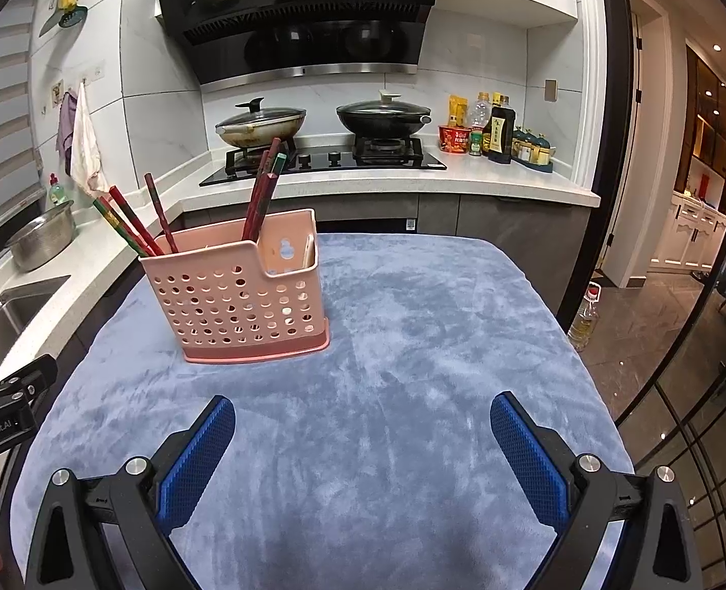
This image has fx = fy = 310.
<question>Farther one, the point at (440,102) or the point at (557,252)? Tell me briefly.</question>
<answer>The more distant is the point at (440,102).</answer>
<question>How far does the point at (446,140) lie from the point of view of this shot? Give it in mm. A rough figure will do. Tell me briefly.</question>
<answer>The depth is 1122 millimetres.</answer>
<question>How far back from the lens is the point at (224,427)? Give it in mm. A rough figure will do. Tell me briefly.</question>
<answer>100 millimetres from the camera.</answer>
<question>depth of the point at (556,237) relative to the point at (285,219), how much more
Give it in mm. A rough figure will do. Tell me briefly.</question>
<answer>The point at (556,237) sits 595 millimetres further back.</answer>
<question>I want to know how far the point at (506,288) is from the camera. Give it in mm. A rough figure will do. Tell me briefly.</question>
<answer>The point at (506,288) sits about 435 millimetres away.</answer>
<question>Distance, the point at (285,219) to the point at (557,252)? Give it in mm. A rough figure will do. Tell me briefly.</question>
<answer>Roughly 989 millimetres.</answer>
